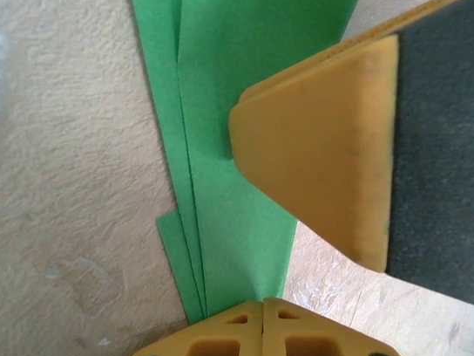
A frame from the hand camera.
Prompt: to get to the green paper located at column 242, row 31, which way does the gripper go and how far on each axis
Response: left 0.4 cm / up 7.1 cm / forward 1.4 cm

